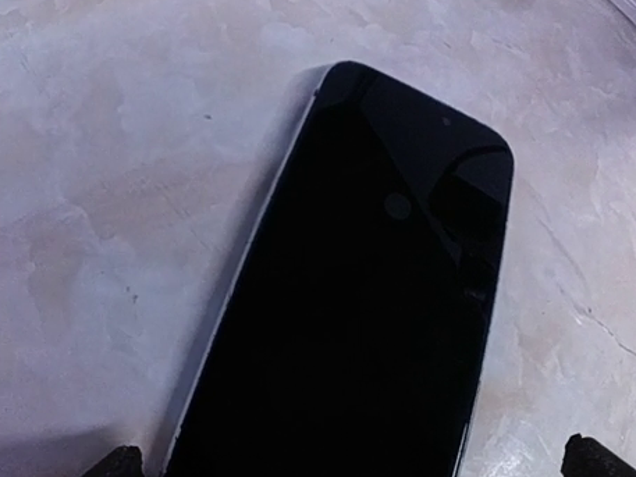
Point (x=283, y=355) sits 0.114 metres from the camera.
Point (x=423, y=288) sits 0.130 metres from the camera.
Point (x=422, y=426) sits 0.116 metres from the camera.
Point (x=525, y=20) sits 0.215 metres from the camera.
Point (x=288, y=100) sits 0.151 metres from the camera.
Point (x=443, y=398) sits 0.120 metres from the camera.
